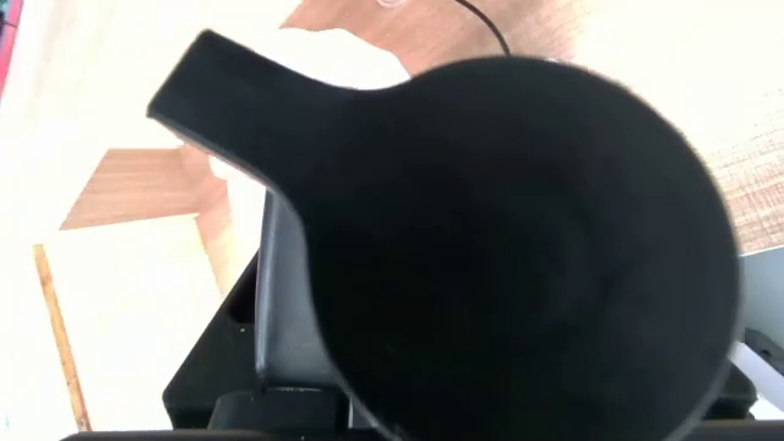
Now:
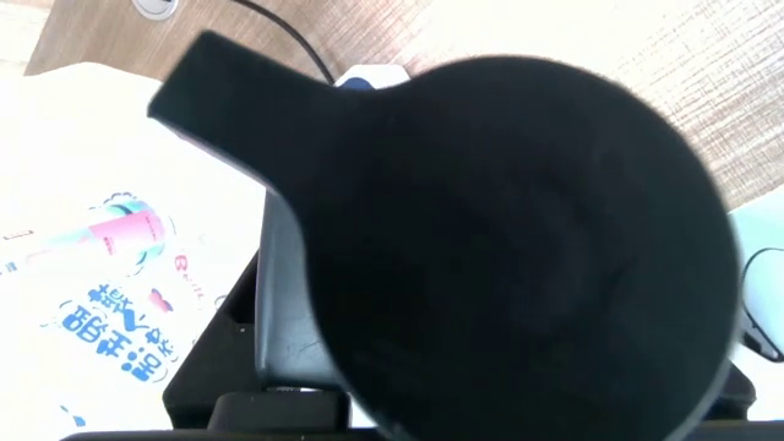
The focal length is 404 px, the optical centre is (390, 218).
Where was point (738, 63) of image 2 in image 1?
out of view
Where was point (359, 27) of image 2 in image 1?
[546, 34]
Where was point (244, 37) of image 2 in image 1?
[451, 30]
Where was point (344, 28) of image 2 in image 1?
[534, 34]
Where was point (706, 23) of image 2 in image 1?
out of view
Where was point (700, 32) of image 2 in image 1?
out of view
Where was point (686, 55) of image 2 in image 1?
out of view
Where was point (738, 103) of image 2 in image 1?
out of view
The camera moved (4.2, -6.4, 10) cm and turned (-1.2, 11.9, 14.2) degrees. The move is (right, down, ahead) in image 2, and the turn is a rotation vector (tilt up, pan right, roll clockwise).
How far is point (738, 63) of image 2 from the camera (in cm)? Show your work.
In image 1: out of view, so can't triangulate
Depth: about 21.8 cm
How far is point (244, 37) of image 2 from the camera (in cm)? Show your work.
In image 1: (451, 30)
Lens distortion: small
With the camera's turn undone = (451, 30) rotated by (1.2, -11.9, -14.2) degrees = (318, 20)
Disparity in x = 318 - 244 = 74 px
Pixels from centre = 318 - 390 = -72 px
Depth = (focal length * move right - pixels from centre * move ahead) / disparity = (404 * 4.2 - (-72) * 10) / 74 = (1696.8 - (-720)) / 74 = 2416.8 / 74 = 32.7 cm
